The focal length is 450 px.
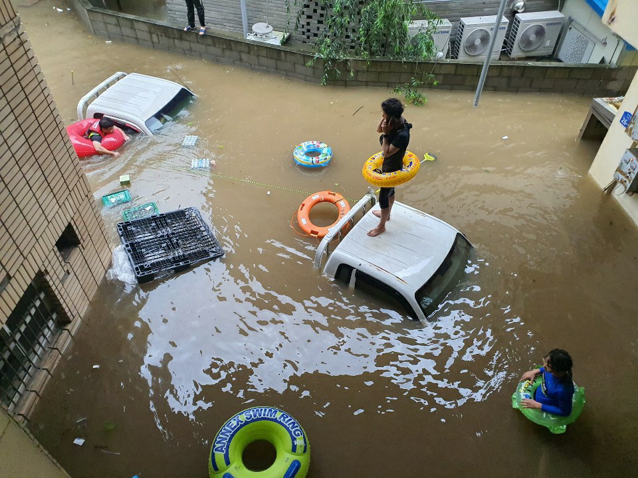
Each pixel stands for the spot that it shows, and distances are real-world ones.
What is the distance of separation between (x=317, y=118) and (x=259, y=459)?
276 inches

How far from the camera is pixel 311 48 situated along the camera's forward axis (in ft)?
36.9

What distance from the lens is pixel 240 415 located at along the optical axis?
4.73m

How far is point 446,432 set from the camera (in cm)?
503

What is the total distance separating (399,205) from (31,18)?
13560 mm

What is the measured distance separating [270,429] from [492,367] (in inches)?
111

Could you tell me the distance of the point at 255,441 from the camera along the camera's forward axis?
16.4ft

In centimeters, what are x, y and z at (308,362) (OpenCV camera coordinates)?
(-13, 156, 563)

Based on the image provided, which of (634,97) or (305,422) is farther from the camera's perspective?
(634,97)

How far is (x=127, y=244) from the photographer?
6730 millimetres

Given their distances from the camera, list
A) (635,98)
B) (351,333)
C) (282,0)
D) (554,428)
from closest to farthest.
1. (554,428)
2. (351,333)
3. (635,98)
4. (282,0)

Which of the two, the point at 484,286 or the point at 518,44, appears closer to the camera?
the point at 484,286

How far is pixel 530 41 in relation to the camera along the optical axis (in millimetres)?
11461

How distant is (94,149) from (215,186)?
257 centimetres

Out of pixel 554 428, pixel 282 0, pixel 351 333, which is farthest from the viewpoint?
pixel 282 0

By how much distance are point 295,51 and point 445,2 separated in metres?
4.12

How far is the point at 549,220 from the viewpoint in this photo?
24.1ft

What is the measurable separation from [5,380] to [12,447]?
73.8 inches

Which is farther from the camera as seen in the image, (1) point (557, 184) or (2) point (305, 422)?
(1) point (557, 184)

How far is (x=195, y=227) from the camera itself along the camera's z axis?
720 centimetres

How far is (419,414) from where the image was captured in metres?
5.18

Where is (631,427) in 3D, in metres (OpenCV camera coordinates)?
(3.49, 2.11, 5.00)

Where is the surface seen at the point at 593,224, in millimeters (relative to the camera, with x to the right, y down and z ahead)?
(4457, -243, 7285)
